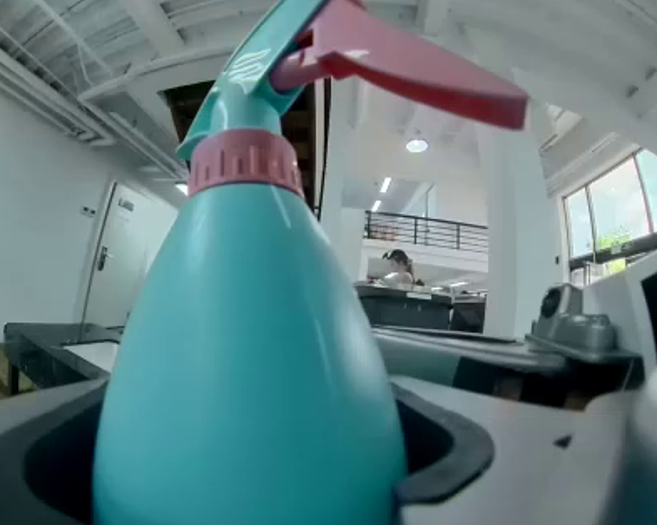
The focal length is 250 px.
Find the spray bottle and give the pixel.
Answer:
(253, 400)

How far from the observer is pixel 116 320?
8.803 ft

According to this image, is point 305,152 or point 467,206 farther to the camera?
point 467,206

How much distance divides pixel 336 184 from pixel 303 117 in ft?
3.26

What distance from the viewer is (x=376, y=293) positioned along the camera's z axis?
130.5 centimetres

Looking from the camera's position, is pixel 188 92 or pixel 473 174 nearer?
pixel 188 92

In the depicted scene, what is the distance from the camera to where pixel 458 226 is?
660.7 centimetres

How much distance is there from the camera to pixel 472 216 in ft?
21.53

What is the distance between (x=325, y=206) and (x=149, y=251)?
11.312 feet

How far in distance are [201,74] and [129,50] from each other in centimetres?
74.3

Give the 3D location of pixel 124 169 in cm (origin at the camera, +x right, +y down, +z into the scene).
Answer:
(-271.8, -132.2, 256.4)

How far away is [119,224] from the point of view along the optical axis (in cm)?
261.1

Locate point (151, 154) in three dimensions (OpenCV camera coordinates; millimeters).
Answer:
(-2111, -1377, 2426)

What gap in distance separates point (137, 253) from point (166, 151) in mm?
1651

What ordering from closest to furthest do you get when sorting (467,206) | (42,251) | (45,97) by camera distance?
(45,97)
(42,251)
(467,206)

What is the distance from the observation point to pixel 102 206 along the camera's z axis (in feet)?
7.49

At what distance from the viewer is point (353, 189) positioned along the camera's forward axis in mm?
6042

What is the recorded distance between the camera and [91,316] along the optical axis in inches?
87.74
